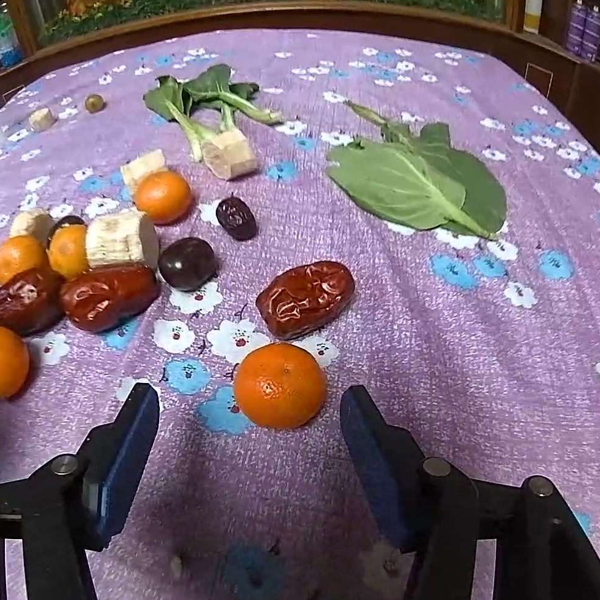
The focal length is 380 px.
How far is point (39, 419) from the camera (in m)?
0.15
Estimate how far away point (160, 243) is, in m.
0.22
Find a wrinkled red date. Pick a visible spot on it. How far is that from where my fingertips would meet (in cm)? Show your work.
Where the fingertips would meet: at (250, 396), depth ≈ 12.9 cm
Wrinkled red date: at (306, 297), depth ≈ 15.5 cm
Forward = object depth − fingertip depth = 15.5 − 12.9 = 2.6 cm
Right of the fingertips ≈ 2.3 cm
Down from the fingertips ≈ -3.5 cm
Distance = √(forward² + right² + down²) = √(2.6² + 2.3² + (-3.5)²) = 4.9 cm
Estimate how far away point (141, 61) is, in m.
0.51
